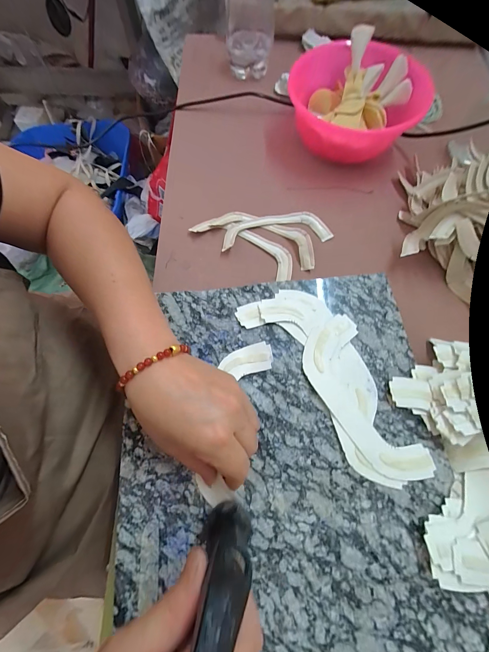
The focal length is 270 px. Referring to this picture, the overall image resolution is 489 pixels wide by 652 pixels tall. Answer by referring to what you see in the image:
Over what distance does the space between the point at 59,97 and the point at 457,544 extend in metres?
2.076

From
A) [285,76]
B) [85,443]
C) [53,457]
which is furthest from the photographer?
[285,76]

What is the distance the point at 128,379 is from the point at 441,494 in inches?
11.41

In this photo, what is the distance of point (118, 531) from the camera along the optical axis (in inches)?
9.18

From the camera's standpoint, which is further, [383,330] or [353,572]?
[383,330]

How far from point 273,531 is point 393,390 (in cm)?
17.1

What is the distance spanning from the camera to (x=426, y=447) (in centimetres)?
25.7

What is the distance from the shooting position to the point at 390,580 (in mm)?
224

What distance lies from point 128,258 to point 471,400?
0.341 m

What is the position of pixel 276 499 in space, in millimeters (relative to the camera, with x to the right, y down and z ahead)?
(29, 155, 242)

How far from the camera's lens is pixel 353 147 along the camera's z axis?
1.229ft

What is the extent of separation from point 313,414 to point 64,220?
29.1 centimetres

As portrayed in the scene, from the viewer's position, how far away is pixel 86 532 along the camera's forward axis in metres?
0.282

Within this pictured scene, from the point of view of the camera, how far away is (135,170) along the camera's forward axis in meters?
1.241

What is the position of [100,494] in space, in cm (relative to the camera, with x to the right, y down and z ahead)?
(-15.7, 18.3, 29.6)

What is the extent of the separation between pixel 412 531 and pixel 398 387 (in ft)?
0.403

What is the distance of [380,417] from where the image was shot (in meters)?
0.267

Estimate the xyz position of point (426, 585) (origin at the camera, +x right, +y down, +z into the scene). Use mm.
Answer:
(149, 212, 222)

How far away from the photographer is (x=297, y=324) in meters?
0.294

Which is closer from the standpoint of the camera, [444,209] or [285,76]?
[444,209]

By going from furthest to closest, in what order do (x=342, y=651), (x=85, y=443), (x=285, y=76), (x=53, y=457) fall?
(x=285, y=76) > (x=85, y=443) > (x=53, y=457) > (x=342, y=651)

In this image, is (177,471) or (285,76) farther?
(285,76)

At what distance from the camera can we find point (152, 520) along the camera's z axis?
0.236 metres
